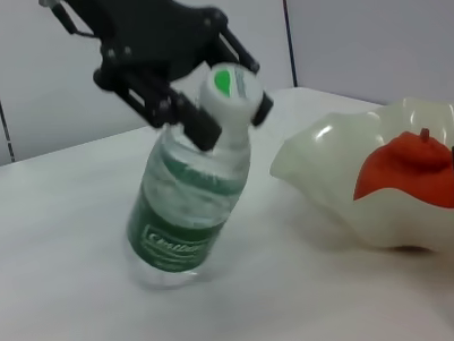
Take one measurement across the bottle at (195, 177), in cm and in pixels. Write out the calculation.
Physical size ≈ 6.0 cm
Edge pixels: (149, 156), (239, 197)
Size in pixels = √((239 − 149)² + (197 − 156)²) = 99 px
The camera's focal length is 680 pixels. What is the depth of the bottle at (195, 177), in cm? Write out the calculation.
Depth = focal length × physical size / size in pixels = 680 × 6.0 / 99 = 41.2 cm
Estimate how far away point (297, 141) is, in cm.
56.3
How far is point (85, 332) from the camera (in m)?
0.44
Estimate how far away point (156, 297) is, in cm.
46.5
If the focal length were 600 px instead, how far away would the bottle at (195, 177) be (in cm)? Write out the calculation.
Depth = focal length × physical size / size in pixels = 600 × 6.0 / 99 = 36.4 cm
